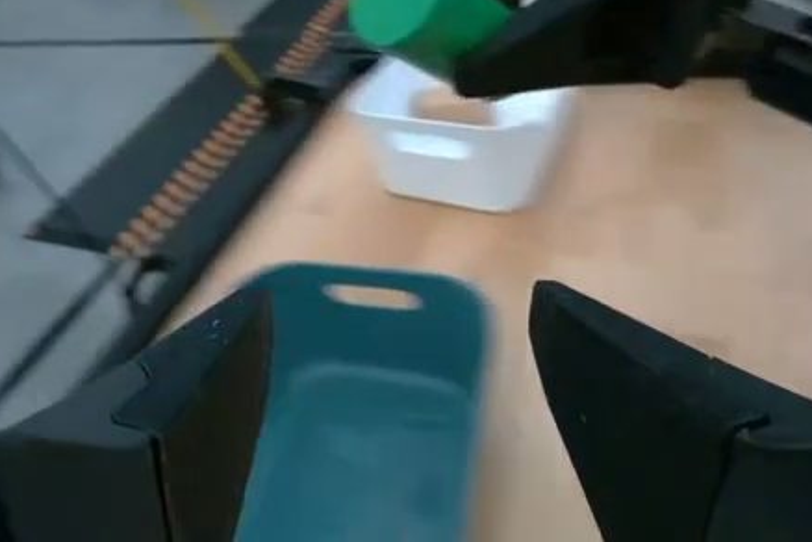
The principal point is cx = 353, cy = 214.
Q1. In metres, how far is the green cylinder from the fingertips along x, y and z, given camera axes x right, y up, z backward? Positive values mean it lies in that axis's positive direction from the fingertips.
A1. 0.008, 0.070, -0.042

